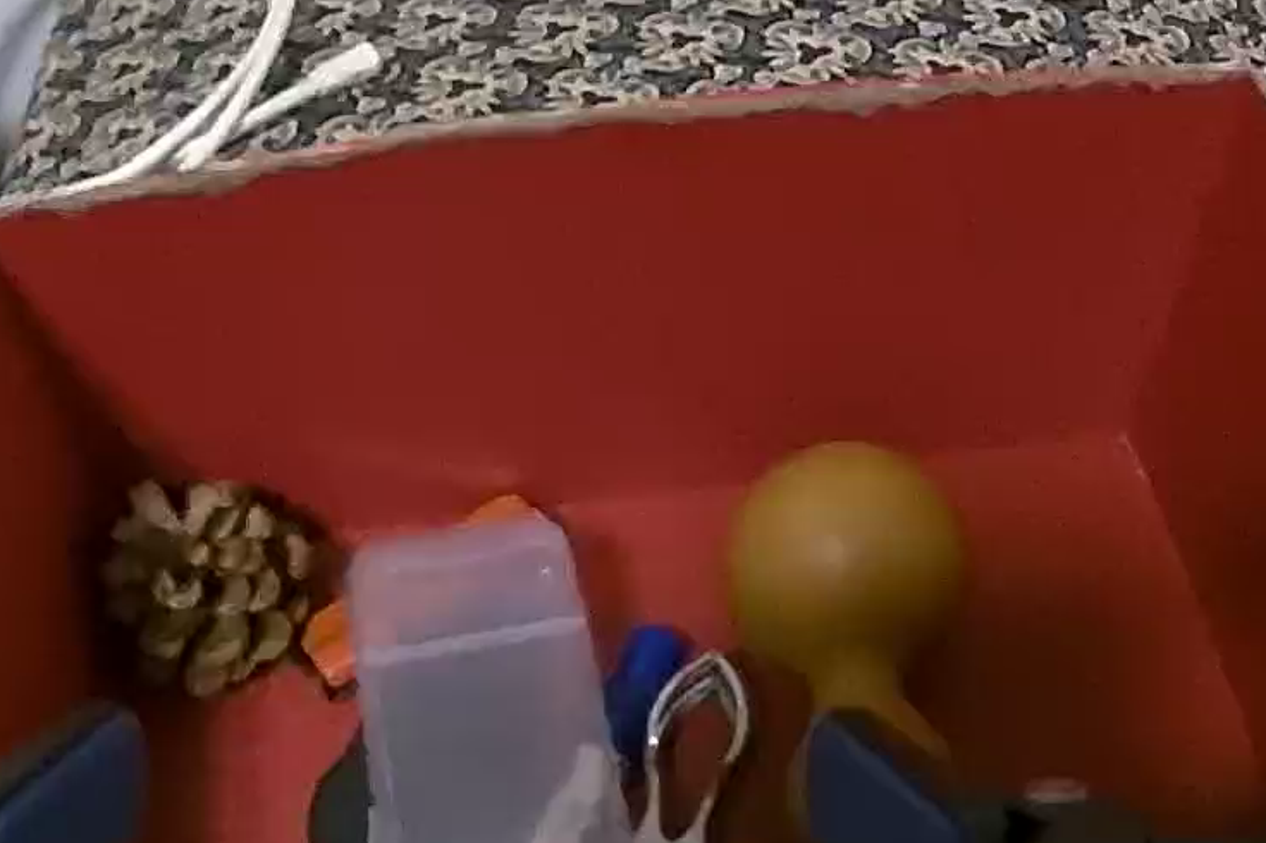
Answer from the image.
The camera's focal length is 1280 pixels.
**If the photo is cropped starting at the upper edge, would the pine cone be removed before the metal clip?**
yes

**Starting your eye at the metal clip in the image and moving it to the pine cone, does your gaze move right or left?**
left

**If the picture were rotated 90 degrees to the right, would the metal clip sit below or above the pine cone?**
below

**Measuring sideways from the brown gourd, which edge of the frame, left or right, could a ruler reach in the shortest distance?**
right

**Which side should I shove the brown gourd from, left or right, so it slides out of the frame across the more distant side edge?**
right

